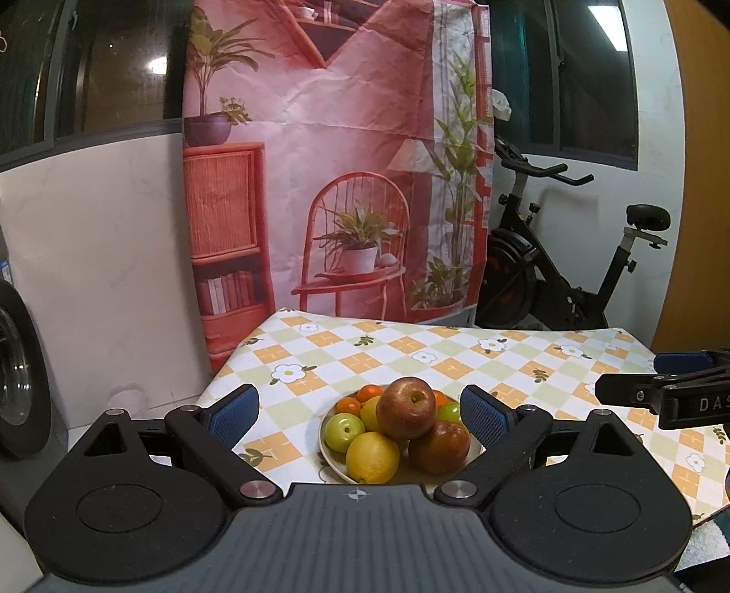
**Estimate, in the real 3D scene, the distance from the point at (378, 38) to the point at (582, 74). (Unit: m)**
About 1.221 meters apart.

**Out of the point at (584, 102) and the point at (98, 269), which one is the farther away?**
Probably the point at (584, 102).

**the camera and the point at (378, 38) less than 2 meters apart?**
Yes.

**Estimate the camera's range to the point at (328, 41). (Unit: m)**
It's roughly 0.772 meters from the lens.

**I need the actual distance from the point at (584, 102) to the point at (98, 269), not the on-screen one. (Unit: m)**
Looks like 2.260 meters.

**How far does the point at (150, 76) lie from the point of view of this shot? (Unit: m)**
The depth is 0.795 meters.

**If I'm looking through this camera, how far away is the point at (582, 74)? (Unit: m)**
1.178 meters from the camera.

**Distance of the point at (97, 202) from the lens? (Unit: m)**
0.799 meters.

